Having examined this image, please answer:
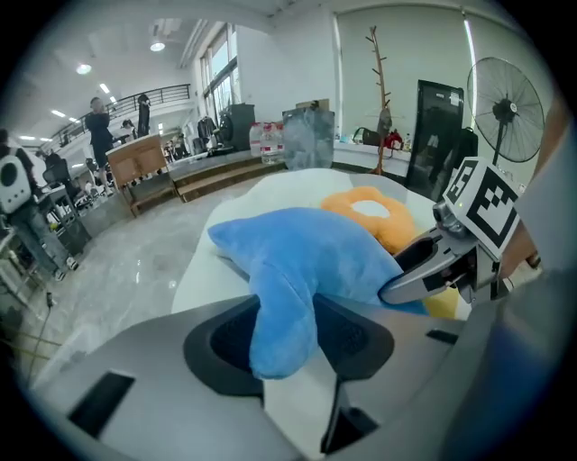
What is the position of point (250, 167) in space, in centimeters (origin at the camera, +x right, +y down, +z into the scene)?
(-52.7, -83.5, 180.8)

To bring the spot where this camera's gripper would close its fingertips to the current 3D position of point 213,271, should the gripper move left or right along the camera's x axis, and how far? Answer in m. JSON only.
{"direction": "left", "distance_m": 0.148}

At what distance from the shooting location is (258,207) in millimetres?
430

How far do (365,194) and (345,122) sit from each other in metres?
1.942

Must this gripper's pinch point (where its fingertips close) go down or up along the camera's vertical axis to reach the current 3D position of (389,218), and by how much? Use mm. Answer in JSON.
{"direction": "up", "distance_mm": 76}

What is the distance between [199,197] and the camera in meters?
1.304

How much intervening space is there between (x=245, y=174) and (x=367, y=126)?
1.772 metres

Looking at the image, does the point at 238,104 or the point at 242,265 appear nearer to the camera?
the point at 242,265

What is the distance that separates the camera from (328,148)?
1729 millimetres

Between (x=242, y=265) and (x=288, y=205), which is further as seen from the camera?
(x=288, y=205)

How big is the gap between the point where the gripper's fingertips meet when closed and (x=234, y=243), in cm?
14.1

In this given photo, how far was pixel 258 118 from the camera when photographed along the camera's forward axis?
255.9 centimetres

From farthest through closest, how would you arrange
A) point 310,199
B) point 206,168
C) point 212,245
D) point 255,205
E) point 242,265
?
point 206,168 > point 310,199 > point 255,205 > point 212,245 > point 242,265

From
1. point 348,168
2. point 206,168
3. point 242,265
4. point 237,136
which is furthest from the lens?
point 237,136

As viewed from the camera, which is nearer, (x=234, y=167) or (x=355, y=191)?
(x=355, y=191)

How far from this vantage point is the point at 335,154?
1.877 meters

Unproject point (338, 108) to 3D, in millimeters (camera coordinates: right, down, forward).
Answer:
(733, -1705, 1527)

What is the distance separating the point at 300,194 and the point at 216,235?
1.220 ft

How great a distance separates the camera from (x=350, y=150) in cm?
169.6

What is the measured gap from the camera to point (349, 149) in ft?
5.551

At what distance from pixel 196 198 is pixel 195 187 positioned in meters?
0.125

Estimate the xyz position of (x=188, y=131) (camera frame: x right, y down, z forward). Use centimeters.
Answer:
(-506.2, -493.5, 523.3)

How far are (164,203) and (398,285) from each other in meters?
2.030

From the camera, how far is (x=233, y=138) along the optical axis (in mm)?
2152

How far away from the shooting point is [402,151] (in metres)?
1.234

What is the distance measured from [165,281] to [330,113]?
2.314 m

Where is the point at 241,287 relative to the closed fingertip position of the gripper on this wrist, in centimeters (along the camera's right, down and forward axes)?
(-8.6, 5.0, 10.2)
